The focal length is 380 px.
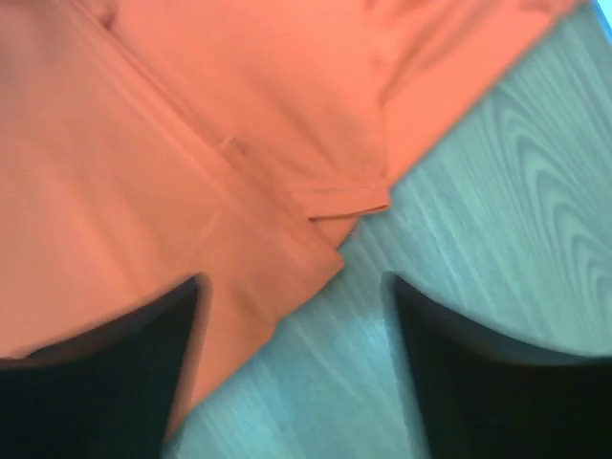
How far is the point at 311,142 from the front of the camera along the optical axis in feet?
0.636

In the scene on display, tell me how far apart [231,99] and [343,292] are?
11.7 cm

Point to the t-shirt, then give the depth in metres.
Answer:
(191, 124), 0.190 metres

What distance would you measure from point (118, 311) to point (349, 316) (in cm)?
12.9

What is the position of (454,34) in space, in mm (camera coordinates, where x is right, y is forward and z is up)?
(71, 182, 96)

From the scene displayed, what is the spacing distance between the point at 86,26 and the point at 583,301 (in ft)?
0.993

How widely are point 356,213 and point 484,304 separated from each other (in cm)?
8.9

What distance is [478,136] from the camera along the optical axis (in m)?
0.202

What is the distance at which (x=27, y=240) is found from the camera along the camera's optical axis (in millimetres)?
211

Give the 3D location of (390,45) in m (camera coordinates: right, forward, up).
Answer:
(0.041, 0.185, 0.092)

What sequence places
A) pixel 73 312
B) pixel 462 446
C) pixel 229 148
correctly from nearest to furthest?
pixel 462 446 < pixel 229 148 < pixel 73 312

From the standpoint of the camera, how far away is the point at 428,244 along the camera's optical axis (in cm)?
20.5

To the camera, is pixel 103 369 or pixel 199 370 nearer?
pixel 103 369

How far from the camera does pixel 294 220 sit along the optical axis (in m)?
0.189

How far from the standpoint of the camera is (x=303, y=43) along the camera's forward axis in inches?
7.45

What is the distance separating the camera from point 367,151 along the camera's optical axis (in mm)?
191

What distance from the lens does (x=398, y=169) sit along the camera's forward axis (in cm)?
19.5

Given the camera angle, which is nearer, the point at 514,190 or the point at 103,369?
the point at 103,369
